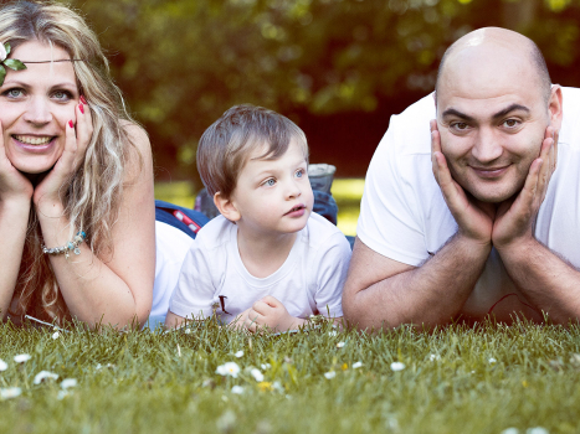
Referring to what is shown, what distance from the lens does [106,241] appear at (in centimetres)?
362

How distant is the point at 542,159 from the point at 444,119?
381mm

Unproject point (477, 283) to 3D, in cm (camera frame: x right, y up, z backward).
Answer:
(82, -29, -365)

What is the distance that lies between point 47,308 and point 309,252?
124 cm

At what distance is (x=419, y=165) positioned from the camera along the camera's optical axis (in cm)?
344

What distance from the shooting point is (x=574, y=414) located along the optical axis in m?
2.39

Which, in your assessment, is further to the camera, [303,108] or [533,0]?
[303,108]

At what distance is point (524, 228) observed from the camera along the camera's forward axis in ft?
10.3

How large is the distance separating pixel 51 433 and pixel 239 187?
1.78m

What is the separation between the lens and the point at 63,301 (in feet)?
12.7

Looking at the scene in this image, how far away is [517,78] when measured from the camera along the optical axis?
3.02 metres

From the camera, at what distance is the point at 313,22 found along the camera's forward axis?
12599 millimetres

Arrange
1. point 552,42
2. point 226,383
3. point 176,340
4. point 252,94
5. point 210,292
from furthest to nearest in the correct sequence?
point 252,94
point 552,42
point 210,292
point 176,340
point 226,383

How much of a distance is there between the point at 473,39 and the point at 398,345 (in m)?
1.20

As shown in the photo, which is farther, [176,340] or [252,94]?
[252,94]

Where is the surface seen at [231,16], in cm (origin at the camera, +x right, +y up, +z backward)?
(-106, 363, -1486)

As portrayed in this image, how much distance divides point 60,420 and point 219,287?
1.64 meters

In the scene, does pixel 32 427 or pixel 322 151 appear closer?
pixel 32 427

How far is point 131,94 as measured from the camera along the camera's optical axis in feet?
57.0

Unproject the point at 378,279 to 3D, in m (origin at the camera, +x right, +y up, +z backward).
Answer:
(0.37, -0.26, -3.46)

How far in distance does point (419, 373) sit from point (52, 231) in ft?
5.60

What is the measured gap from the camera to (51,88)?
3.48 metres

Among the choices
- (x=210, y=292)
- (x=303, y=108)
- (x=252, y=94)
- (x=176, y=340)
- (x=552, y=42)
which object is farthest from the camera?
(x=303, y=108)
